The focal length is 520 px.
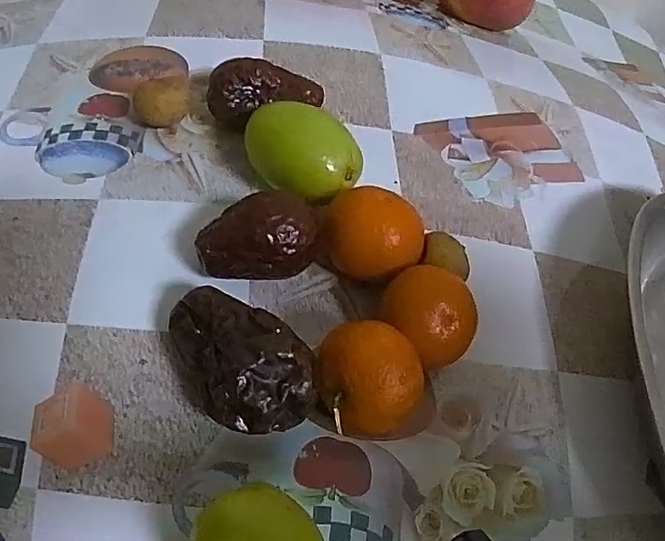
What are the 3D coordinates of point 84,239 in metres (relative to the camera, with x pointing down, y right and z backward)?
(-0.015, -0.097, -0.192)

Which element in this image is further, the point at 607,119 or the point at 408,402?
the point at 607,119

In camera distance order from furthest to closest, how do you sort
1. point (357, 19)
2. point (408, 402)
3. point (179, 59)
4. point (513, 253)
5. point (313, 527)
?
point (357, 19) > point (179, 59) > point (513, 253) > point (408, 402) > point (313, 527)

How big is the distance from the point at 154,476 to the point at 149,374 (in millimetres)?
36

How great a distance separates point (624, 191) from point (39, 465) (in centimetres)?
33.0

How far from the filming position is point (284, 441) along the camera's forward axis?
0.165 metres

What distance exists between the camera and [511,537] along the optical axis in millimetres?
164

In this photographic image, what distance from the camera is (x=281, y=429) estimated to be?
154 millimetres

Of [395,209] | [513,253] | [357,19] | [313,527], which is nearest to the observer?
[313,527]

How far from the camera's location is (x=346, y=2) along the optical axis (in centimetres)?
32.9

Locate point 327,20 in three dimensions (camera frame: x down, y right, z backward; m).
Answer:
(-0.157, 0.004, -0.303)

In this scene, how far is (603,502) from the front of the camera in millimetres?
180

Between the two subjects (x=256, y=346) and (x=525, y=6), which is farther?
(x=525, y=6)

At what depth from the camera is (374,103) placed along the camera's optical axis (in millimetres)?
267

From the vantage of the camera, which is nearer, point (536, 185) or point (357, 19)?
point (536, 185)

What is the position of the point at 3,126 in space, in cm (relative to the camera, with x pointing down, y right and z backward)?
(-8.1, -15.8, -21.9)

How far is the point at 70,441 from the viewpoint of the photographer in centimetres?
14.8

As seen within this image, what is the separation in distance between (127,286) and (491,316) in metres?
0.146

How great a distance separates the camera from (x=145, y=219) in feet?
0.666

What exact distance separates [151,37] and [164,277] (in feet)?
0.542

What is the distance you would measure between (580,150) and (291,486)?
0.257m

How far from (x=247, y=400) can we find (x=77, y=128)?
0.544 feet

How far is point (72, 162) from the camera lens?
21.4cm
